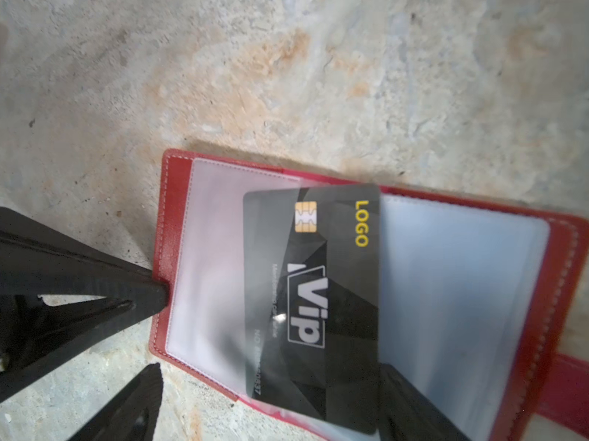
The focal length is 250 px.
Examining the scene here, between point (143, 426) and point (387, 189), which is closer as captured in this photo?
point (143, 426)

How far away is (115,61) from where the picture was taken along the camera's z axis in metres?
0.14

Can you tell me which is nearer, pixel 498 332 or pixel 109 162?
pixel 498 332

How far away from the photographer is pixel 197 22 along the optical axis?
12.8 cm

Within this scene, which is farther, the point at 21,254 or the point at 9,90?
the point at 9,90

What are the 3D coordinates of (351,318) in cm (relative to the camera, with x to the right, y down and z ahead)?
(1.9, 3.3, 8.8)

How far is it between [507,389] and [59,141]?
256 millimetres

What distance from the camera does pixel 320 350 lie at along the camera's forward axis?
9.0 centimetres

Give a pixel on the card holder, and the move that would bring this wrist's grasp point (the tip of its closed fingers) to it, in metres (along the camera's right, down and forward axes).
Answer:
[175,213], offset (-0.046, -0.060, 0.026)

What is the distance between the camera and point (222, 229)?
108 millimetres

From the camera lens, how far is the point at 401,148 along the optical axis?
0.10 m

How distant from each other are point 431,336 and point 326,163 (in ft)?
0.24

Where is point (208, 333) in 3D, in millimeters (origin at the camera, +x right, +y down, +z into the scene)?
(-41, 51, 111)

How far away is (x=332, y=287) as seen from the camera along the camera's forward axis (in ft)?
0.29

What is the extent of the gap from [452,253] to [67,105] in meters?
0.22

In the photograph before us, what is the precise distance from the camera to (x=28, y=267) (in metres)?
0.08

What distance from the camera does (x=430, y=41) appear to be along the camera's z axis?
0.10 meters

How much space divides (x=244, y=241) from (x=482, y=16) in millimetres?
114
